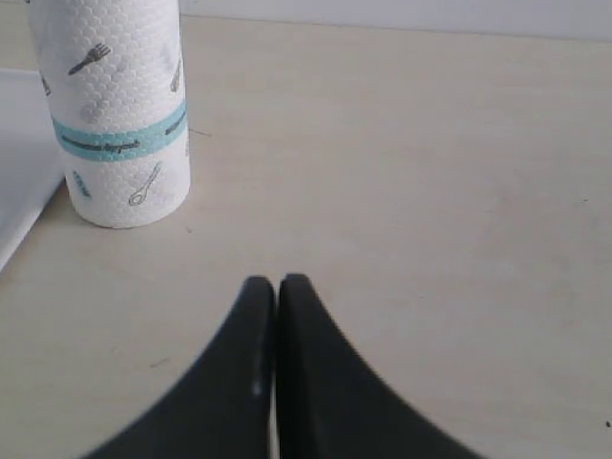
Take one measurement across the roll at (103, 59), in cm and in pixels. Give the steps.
True size ≈ 7.9 cm
Edges: (38, 65), (182, 53)
Size in the image = √((182 - 38)² + (65 - 53)²) = 144 px
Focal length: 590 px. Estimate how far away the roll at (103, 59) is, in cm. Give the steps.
Distance from the camera = focal length · true size / size in the image = 590 · 7.9 / 144 = 32.4 cm
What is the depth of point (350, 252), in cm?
37.0
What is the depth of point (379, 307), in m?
0.33
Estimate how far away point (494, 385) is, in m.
0.29
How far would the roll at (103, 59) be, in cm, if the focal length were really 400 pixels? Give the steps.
Distance from the camera = focal length · true size / size in the image = 400 · 7.9 / 144 = 21.9 cm
